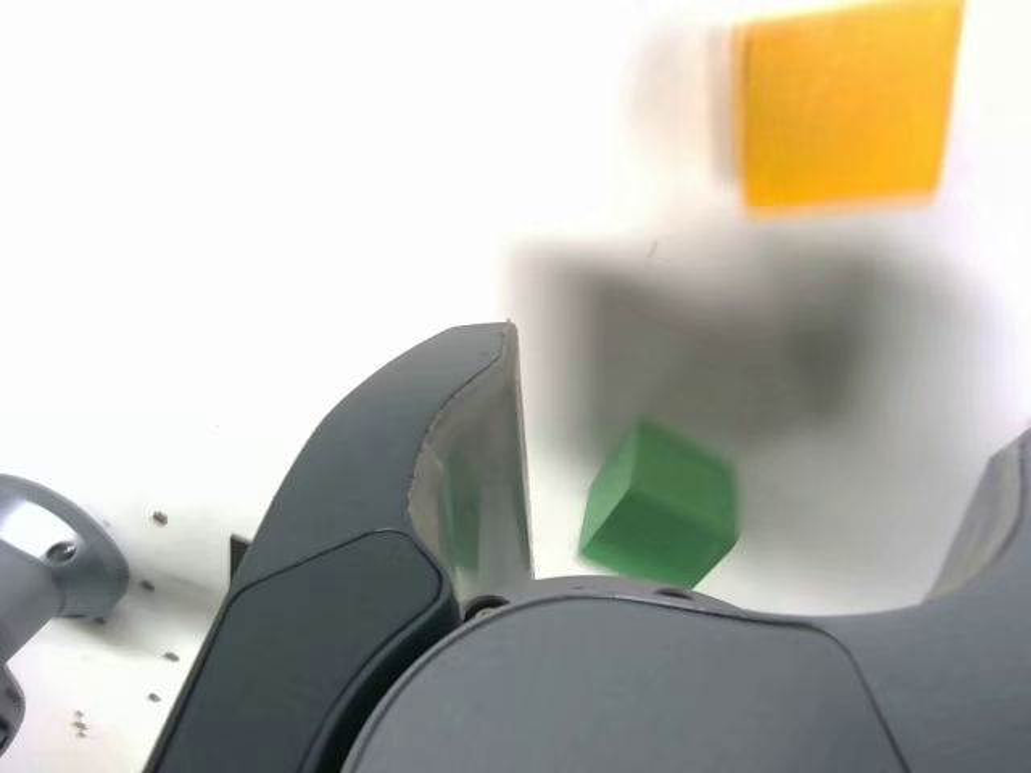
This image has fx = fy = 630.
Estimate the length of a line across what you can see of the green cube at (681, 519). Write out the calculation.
Physical size ≈ 5.7 cm
Edges: (593, 480), (736, 544)
Size in the image = sqrt((736 - 593)^2 + (544 - 480)^2) = 157 px
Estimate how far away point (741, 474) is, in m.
0.23
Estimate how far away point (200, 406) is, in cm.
28.0
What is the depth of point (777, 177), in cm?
14.2
